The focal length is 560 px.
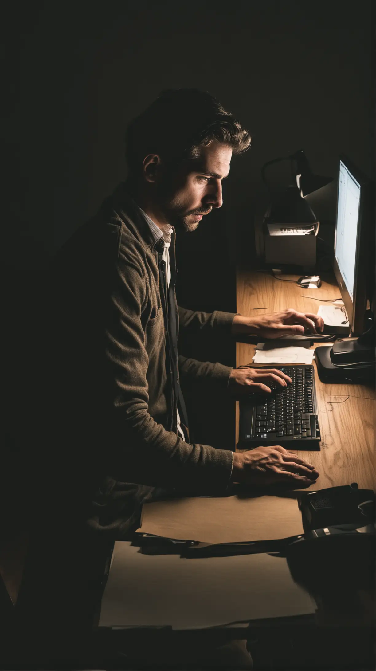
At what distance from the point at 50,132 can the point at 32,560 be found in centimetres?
223

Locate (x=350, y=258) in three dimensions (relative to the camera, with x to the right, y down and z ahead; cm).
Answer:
(48, -23, 167)

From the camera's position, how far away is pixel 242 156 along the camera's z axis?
2684 millimetres

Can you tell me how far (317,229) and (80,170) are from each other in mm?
1282

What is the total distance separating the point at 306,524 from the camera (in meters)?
1.08

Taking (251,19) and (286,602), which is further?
(251,19)

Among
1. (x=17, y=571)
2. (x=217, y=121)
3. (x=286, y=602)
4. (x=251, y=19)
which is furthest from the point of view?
(x=251, y=19)

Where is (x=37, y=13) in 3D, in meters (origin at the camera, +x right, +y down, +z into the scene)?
(-0.71, -1.51, 2.64)

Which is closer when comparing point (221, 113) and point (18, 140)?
point (221, 113)

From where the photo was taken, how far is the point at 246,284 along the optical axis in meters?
2.25

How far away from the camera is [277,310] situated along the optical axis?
2.00 meters

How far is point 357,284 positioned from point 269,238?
34.6 inches

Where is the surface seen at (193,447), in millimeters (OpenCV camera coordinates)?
(13, 248, 1239)

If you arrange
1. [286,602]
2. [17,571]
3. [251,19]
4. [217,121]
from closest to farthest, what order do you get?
[286,602] → [17,571] → [217,121] → [251,19]

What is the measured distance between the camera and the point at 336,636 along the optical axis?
0.97m

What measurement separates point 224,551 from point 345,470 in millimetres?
347

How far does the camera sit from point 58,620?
1.26 m

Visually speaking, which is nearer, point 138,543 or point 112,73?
point 138,543

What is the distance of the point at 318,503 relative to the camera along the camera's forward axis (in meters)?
1.08

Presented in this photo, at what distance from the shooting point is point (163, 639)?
3.02 feet

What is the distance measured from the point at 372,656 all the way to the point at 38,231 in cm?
254

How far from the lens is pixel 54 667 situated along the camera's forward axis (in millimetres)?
1297

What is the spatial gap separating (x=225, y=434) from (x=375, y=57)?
5.61ft
